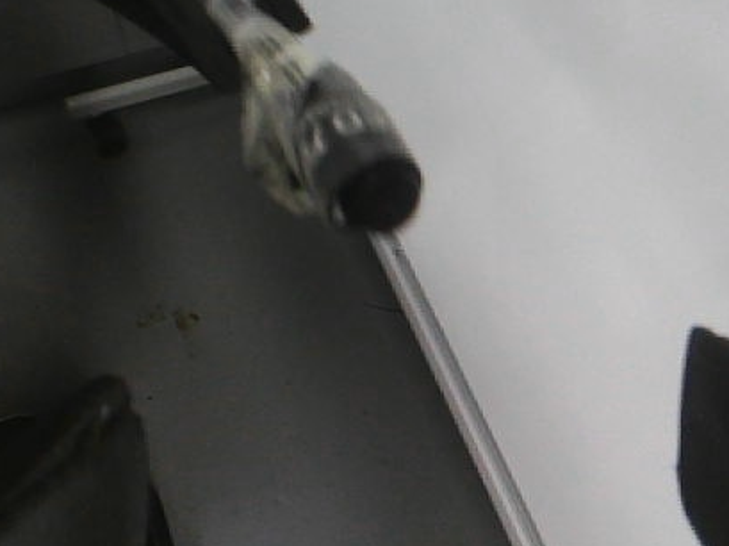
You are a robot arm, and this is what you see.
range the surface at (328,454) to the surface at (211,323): 22.4 cm.
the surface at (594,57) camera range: 38.1 cm.
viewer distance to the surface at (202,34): 20.3 cm.
